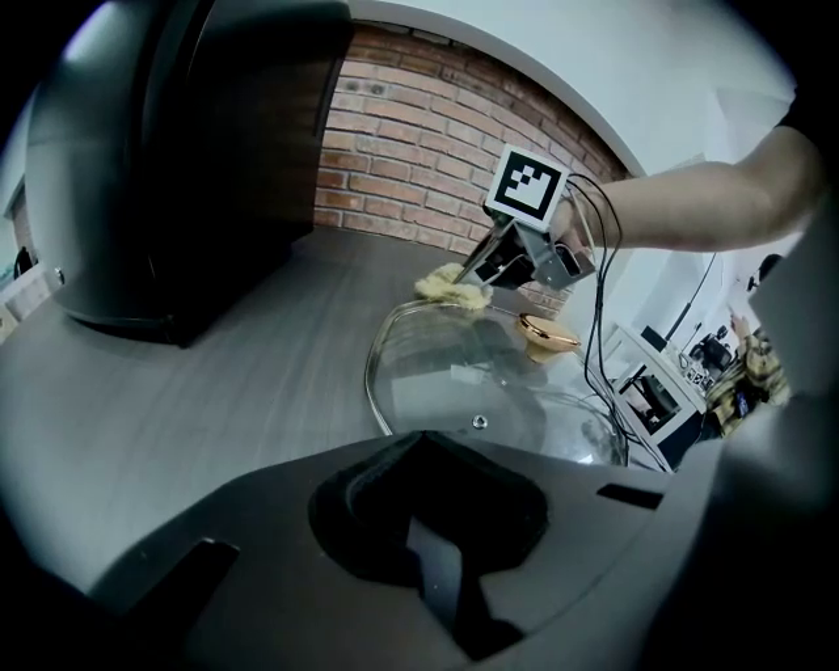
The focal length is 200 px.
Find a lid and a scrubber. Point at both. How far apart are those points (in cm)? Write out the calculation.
Lid: at (484, 379), depth ≈ 18.9 cm
Scrubber: at (448, 287), depth ≈ 25.8 cm
Offset in the image plane ≈ 11.0 cm
Depth offset = 25.8 - 18.9 = 6.9 cm
Total distance = sqrt(offset in the image plane^2 + depth offset^2) = sqrt(11.0^2 + 6.9^2) = 13.0 cm
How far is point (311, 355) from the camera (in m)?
0.16
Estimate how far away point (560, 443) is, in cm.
14.4
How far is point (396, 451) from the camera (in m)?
0.08
